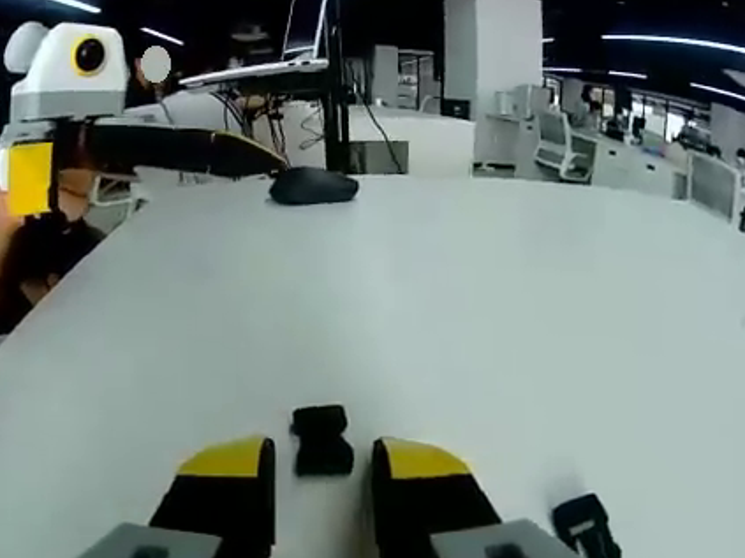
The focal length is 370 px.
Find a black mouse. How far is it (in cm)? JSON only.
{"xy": [314, 185], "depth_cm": 41.1}
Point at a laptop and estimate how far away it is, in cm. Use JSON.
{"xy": [307, 11], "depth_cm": 63.8}
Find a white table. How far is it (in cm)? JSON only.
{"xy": [557, 319], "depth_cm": 19.9}
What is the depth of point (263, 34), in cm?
439.5
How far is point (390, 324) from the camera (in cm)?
20.3
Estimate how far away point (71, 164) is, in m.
0.20
